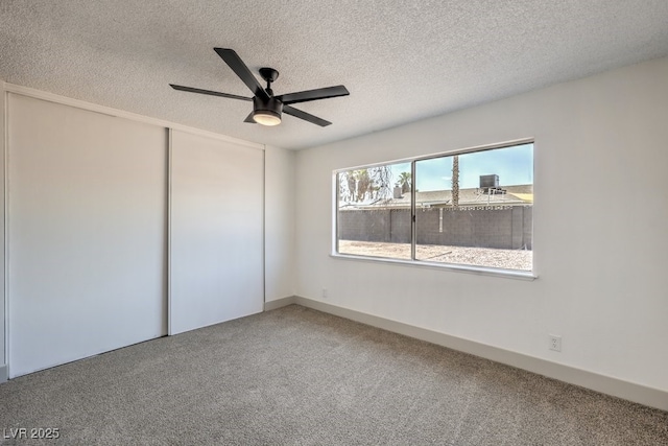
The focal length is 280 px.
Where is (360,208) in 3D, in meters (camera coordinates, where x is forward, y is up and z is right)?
(4.02, 0.21, 0.38)

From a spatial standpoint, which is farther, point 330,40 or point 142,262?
point 142,262

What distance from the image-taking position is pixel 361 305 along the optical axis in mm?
3770

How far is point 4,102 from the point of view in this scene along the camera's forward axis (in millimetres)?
2342

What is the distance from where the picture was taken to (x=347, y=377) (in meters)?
2.41

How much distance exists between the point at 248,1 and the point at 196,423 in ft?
8.36

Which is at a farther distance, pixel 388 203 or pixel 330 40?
pixel 388 203

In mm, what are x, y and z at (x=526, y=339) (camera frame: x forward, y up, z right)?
(2521, -1036, 1707)

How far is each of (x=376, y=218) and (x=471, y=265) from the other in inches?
52.3

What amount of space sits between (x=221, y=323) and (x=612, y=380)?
3.89 m

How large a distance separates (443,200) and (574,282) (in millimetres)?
1362

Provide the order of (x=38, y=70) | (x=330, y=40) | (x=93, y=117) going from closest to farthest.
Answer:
1. (x=330, y=40)
2. (x=38, y=70)
3. (x=93, y=117)

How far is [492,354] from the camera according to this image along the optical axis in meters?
2.69

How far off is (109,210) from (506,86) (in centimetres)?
394

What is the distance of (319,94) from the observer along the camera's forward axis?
1.93m

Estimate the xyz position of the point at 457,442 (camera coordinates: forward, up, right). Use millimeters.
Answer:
(1704, -1313, 741)

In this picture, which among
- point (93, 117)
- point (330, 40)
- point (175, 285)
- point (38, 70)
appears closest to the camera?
point (330, 40)

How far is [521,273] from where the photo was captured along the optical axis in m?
2.61

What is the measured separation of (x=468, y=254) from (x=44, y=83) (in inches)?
164

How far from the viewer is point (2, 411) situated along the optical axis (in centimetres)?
197

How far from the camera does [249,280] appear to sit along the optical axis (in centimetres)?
407

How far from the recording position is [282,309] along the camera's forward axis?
428cm
